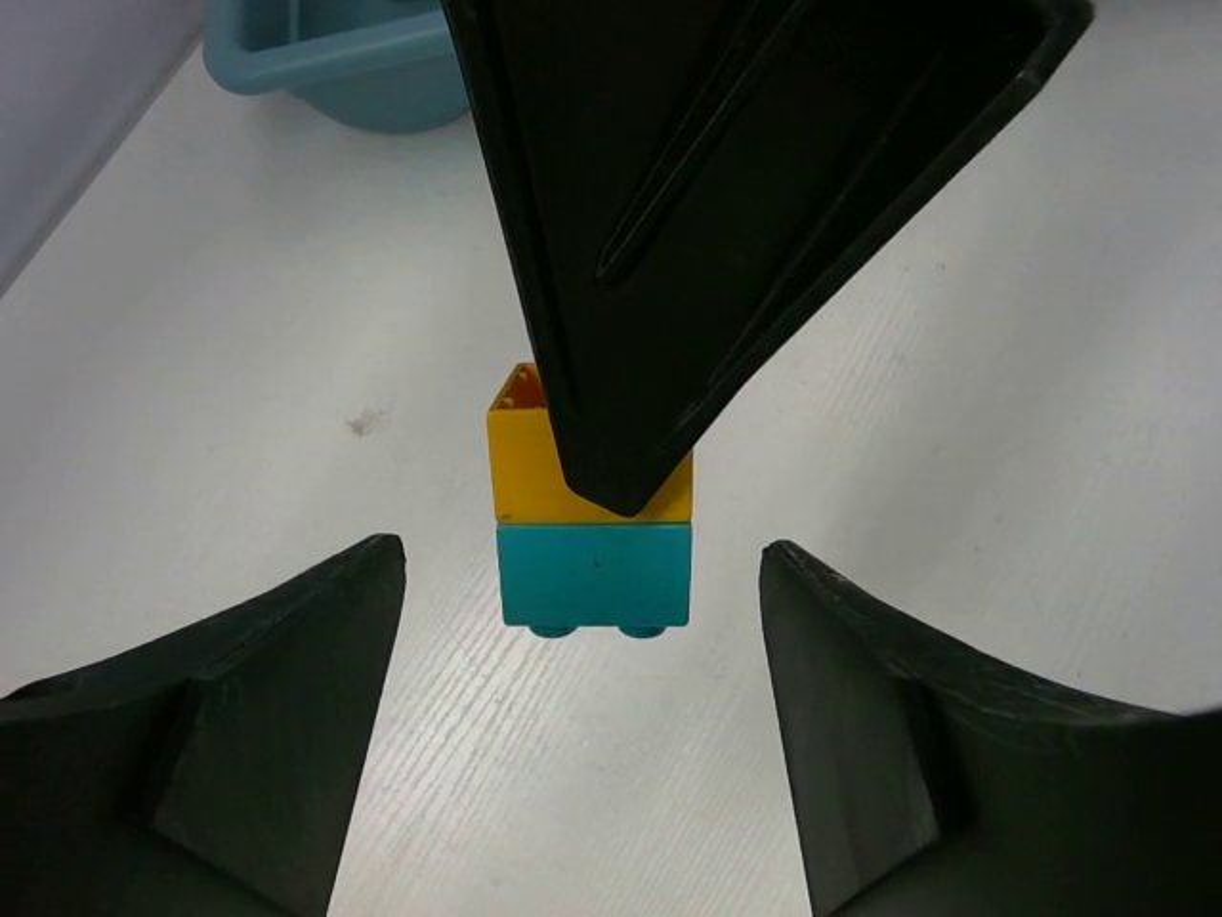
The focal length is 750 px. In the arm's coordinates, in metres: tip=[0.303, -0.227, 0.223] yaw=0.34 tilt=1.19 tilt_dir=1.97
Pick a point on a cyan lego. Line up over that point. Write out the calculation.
Cyan lego: pixel (569, 577)
Spot straight below the gripper: (575, 555)
Error right in the picture ~ 0.003 m
Error up in the picture ~ -0.009 m
Picture right, in the arm's axes = (cos(yaw), sin(yaw)) = (cos(0.34), sin(0.34)) = (0.943, 0.333)
Picture up, in the arm's axes = (-sin(yaw), cos(yaw)) = (-0.333, 0.943)
Move = error right * picture right + error up * picture up = 0.003 * (0.943, 0.333) + (-0.009) * (-0.333, 0.943) = (0.006, -0.007) m
Goal = tip + move = (0.303, -0.227) + (0.006, -0.007) = (0.309, -0.234) m
Length of the move = sqrt(0.006**2 + (-0.007)**2) = 0.009 m
Lined up already (within 0.02 m)? 0.009 < 0.02, so yes
